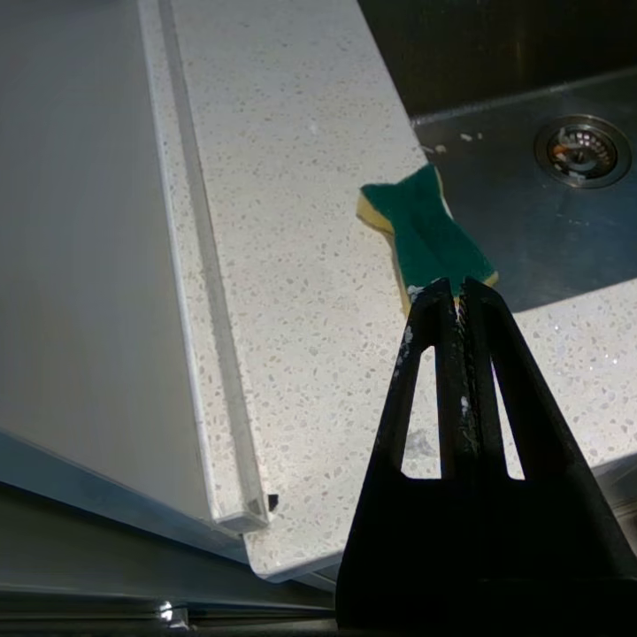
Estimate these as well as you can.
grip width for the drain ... 11.2 centimetres
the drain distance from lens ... 68.4 centimetres
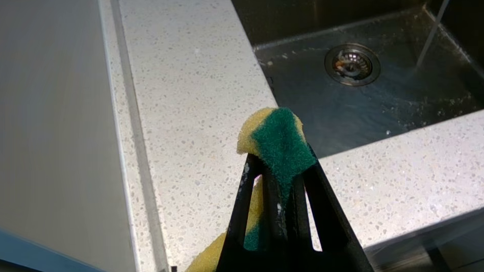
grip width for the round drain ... 11.3 centimetres
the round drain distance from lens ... 67.6 centimetres
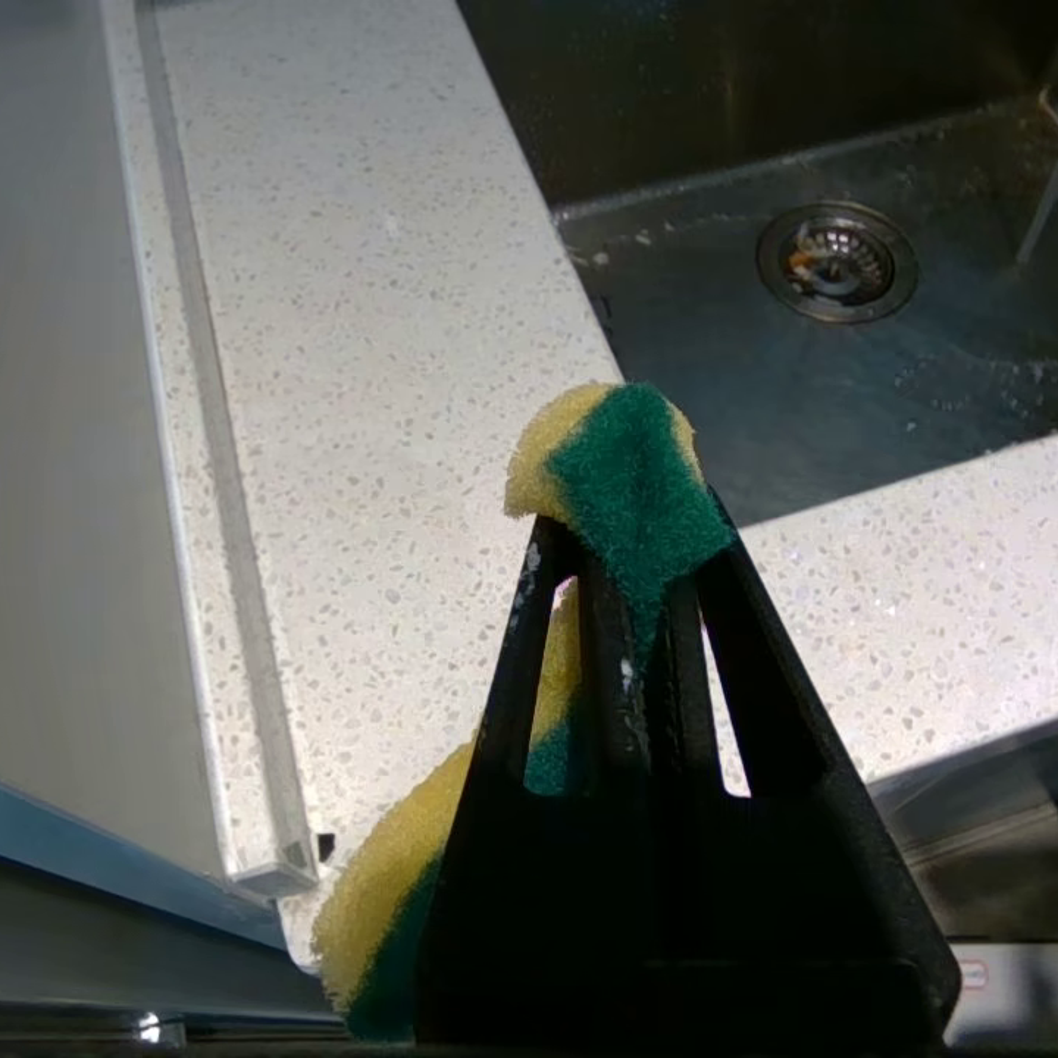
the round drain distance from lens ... 67.9 centimetres
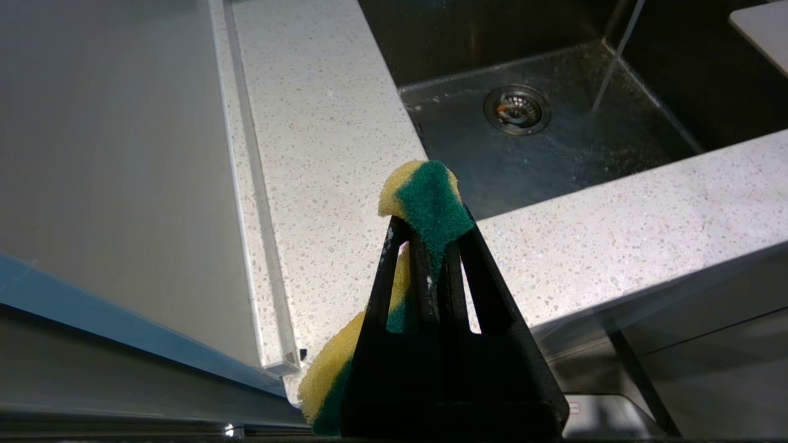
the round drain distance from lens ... 68.7 centimetres
